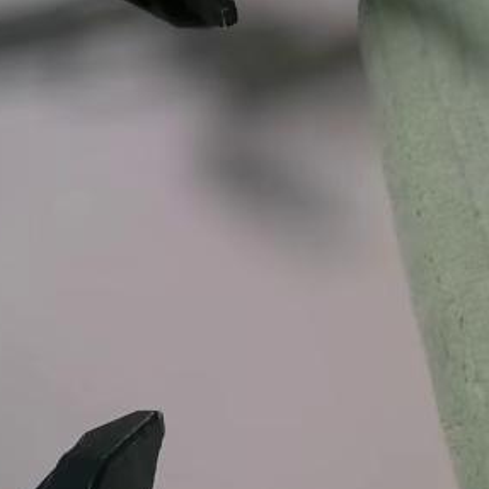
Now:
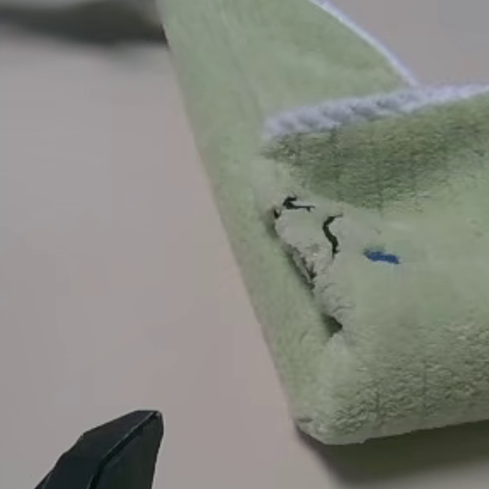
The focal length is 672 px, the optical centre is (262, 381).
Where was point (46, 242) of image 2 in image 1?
[207, 446]
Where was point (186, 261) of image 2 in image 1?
out of view
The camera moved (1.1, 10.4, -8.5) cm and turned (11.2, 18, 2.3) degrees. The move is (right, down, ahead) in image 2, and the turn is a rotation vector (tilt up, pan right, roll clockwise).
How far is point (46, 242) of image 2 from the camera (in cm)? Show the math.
Match in image 1: (207, 446)
Lens distortion: small
Without the rotation = (207, 446) rotated by (-11.2, -18, -2.3) degrees = (-21, 602)
Parallax in y = 602 - 242 = 360 px
Pixels from centre = 602 - 381 = 221 px
Depth = (focal length * move down - pixels from centre * move ahead) / parallax = (672 * 10.4 - 221 * (-8.5)) / 360 = (6988.8 - (-1878.5)) / 360 = 8867.3 / 360 = 24.6 cm
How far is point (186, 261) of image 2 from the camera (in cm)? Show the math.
Match in image 1: out of view, so can't triangulate
Depth ~ 24.1 cm
